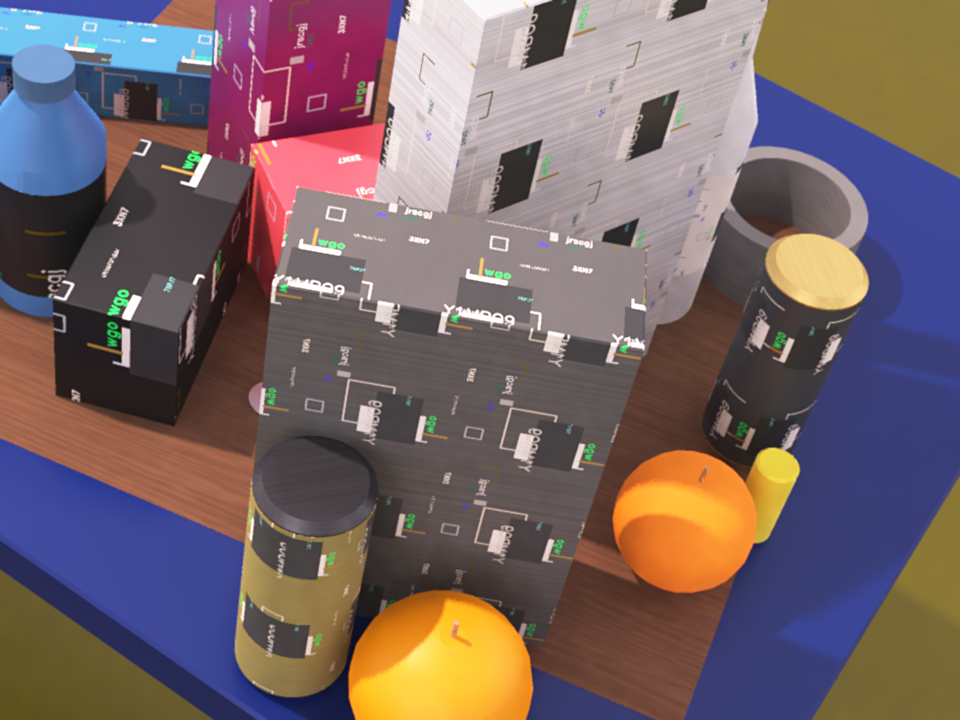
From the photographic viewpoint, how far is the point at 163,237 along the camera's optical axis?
0.875 meters

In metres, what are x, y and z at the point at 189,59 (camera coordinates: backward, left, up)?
(-1.027, 0.175, 0.181)

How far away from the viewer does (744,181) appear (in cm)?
104.9

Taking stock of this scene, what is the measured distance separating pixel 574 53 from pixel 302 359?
177 millimetres

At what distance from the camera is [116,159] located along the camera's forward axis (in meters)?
1.016

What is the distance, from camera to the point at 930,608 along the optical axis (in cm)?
183.7

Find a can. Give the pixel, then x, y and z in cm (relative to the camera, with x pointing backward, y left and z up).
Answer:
[784, 346], at (-85.8, -15.4, 0.7)

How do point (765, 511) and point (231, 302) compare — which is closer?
point (765, 511)

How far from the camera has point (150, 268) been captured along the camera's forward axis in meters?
0.859

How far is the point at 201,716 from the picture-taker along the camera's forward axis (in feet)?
5.275

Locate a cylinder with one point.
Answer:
(770, 487)

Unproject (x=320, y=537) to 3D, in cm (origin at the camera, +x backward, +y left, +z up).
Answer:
(-69.5, 6.5, -7.2)

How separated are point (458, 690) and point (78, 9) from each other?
58.7cm

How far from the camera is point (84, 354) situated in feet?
2.819

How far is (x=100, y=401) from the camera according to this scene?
883 millimetres

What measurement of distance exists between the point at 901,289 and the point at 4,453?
54.4 centimetres

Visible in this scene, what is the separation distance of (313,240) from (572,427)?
133mm

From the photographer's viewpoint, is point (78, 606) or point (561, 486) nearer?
point (561, 486)

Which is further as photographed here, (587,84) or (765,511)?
(765,511)
